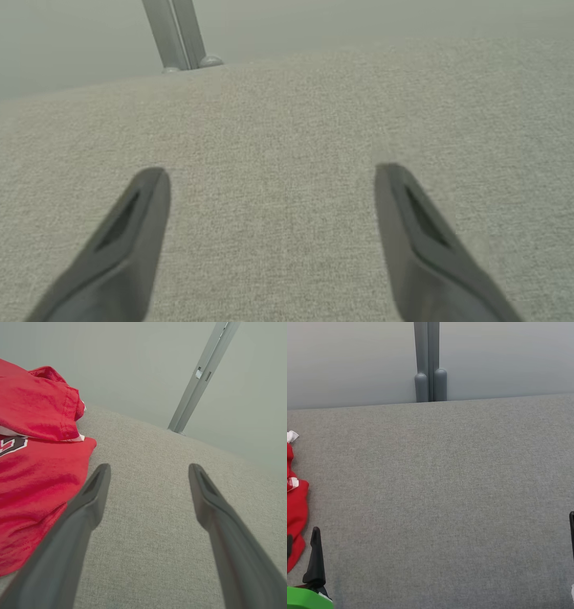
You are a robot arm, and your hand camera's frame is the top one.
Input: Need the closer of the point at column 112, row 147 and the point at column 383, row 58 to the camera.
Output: The point at column 112, row 147.
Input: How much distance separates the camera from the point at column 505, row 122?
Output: Approximately 336 mm.
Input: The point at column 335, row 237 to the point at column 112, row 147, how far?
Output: Approximately 188 mm.
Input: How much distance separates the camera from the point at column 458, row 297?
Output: Approximately 78 mm.
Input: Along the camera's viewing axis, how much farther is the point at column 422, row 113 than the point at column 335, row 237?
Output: Approximately 84 mm.
